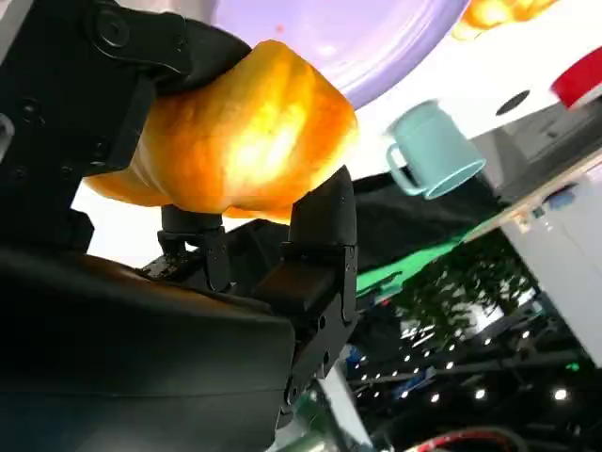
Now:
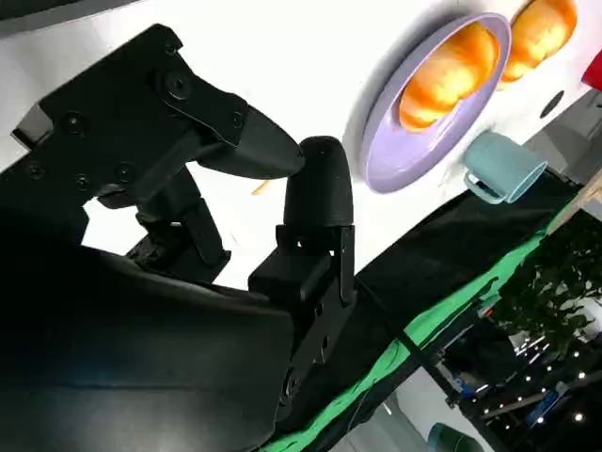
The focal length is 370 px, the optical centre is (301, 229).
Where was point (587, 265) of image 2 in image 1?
[486, 277]
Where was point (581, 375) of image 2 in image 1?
[449, 365]
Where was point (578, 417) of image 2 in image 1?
[435, 399]
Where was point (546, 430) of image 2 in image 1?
[405, 403]
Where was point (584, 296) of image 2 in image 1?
[475, 302]
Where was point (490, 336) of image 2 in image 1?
[385, 319]
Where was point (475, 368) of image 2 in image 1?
[364, 344]
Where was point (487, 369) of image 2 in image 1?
[374, 346]
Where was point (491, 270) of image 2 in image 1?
[397, 264]
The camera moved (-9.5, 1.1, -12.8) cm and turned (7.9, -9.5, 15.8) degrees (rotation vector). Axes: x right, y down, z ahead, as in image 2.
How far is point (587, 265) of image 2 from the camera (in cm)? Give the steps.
Match in image 1: (486, 277)
Lens distortion: small
With the camera's turn undone = (486, 277) rotated by (-7.9, 9.5, -15.8) degrees = (589, 269)
Shift in y = 269 - 265 = 4 px, too small to triangulate
Depth by eye: about 354.2 cm
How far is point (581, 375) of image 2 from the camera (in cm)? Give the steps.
Match in image 1: (449, 365)
Lens distortion: small
With the camera's turn undone = (449, 365) rotated by (-7.9, 9.5, -15.8) degrees = (583, 379)
Shift in y = 379 - 375 = 4 px, too small to triangulate
Depth by eye: about 504.2 cm
